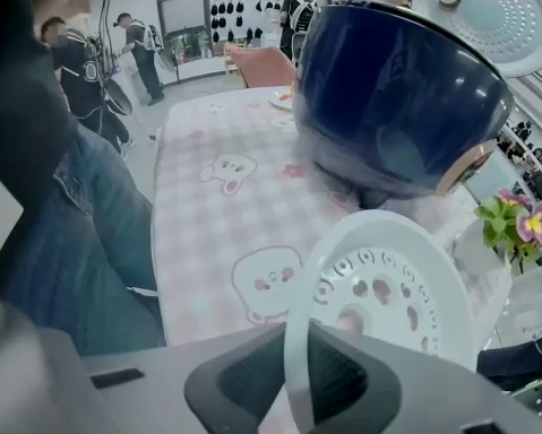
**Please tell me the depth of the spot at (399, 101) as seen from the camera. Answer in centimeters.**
11

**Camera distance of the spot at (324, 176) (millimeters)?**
263

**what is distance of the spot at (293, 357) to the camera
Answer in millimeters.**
83

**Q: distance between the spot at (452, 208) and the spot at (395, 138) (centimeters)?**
27

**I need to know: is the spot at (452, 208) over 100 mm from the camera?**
yep

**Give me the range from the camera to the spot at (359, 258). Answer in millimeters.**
123

